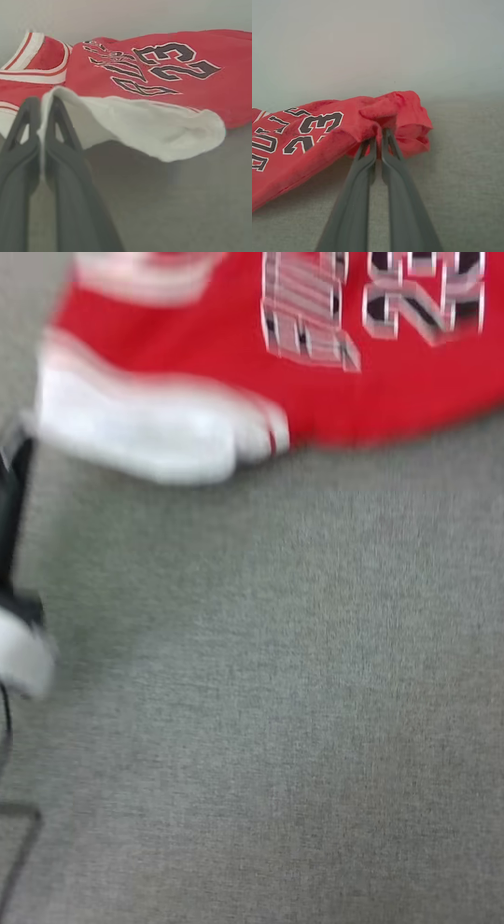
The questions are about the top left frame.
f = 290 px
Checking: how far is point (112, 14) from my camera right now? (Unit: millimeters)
~495 millimeters.
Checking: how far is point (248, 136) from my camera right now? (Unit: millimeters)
~295 millimeters.
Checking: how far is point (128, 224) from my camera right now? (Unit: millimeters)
~208 millimeters.
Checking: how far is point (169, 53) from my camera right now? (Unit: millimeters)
~389 millimeters.
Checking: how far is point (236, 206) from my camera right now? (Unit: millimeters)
~235 millimeters.
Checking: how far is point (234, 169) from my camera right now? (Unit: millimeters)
~260 millimeters.
